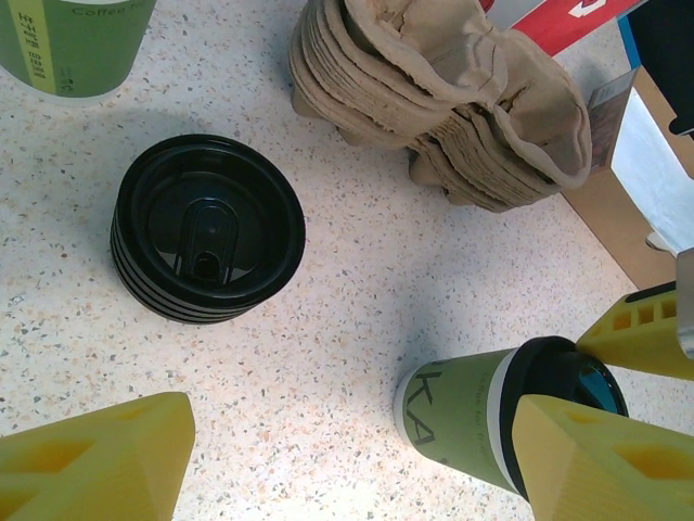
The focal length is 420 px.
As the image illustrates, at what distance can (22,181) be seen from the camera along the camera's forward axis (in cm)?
21.1

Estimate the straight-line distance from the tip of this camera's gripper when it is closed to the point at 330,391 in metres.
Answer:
0.187

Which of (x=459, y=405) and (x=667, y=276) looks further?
(x=667, y=276)

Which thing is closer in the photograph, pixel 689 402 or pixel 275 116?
pixel 275 116

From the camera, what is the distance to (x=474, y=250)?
372mm

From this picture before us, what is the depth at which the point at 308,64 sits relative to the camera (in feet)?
0.794

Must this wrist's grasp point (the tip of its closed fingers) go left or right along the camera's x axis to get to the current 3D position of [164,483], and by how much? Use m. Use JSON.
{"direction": "left", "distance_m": 0.037}

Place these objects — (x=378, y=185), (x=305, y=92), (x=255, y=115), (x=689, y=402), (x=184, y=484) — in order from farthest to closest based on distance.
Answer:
(x=689, y=402) > (x=378, y=185) > (x=255, y=115) > (x=305, y=92) > (x=184, y=484)

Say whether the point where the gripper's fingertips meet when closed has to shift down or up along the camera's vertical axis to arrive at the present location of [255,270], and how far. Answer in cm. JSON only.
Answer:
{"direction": "up", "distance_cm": 2.9}

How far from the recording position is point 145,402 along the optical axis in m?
0.084

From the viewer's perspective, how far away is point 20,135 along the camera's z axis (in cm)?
21.5

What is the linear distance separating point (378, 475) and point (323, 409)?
0.060m

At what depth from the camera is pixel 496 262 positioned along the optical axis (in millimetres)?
385

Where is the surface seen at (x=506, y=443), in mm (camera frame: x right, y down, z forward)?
(75, 86, 197)

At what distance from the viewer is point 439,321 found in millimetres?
334

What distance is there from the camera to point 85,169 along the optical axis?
0.745 ft

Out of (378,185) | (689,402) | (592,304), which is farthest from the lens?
(689,402)

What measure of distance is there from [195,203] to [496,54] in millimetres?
204

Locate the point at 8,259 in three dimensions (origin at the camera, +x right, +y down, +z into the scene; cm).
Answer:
(-16.3, 0.0, 20.1)

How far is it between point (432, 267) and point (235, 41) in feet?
0.727

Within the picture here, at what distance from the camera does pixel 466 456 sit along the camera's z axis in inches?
8.89

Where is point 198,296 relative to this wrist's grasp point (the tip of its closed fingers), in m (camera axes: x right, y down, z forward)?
(-0.067, -0.018, 0.094)

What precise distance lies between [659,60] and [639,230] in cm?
42.3

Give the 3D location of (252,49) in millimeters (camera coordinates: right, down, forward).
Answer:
(-68, -150, 299)

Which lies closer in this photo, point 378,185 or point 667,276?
point 378,185

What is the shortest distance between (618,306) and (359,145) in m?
0.207

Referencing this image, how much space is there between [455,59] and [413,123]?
0.048 meters
